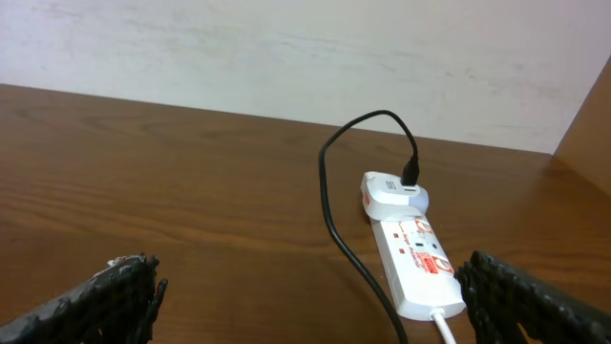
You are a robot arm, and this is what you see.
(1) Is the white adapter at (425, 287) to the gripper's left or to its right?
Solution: I'd say right.
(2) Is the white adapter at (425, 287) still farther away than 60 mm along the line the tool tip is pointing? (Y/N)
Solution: Y.
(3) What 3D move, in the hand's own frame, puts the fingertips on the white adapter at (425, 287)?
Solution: Move the gripper 107 mm to the right, 135 mm down and 134 mm forward.
